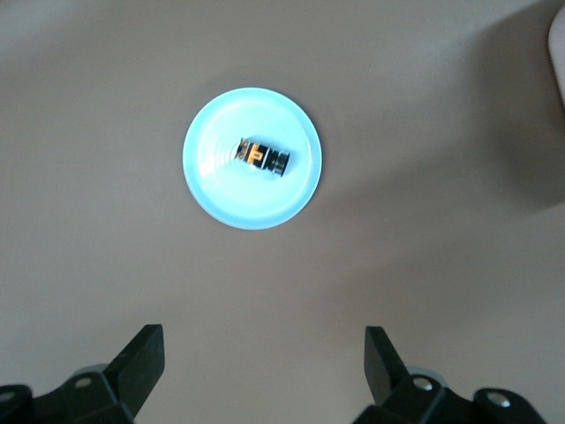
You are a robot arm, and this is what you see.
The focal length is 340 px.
| Wrist camera up/down from the tool axis toward the switch at x=262, y=158 | Up. |
| the switch at x=262, y=158 along-axis offset from the jaw tips | 28.0 centimetres. |
| fingertip-to-switch at x=262, y=158 lateral offset | Left by 1.9 centimetres. |
